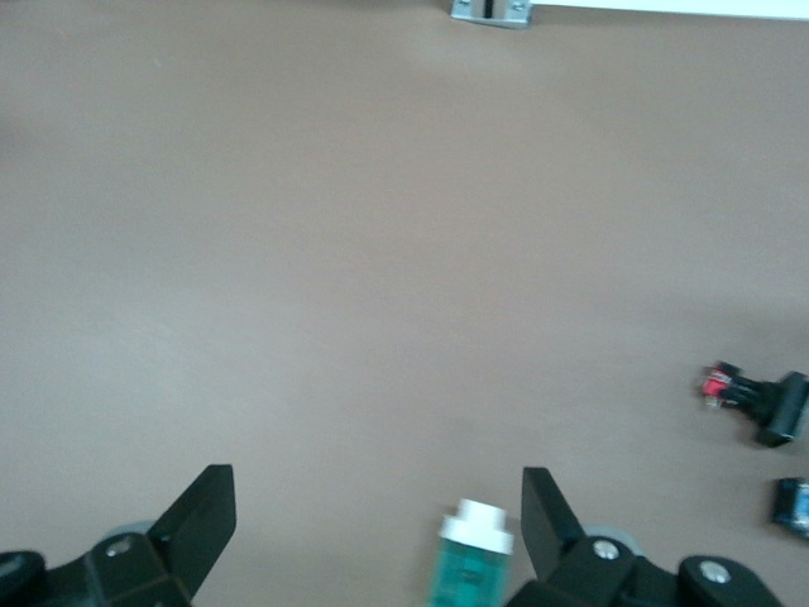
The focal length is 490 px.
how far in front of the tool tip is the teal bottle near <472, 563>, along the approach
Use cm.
13.4 centimeters
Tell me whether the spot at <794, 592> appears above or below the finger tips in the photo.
below
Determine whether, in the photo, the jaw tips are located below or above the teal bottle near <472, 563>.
above
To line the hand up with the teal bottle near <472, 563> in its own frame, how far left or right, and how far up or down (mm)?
50 millimeters right / 111 millimeters down
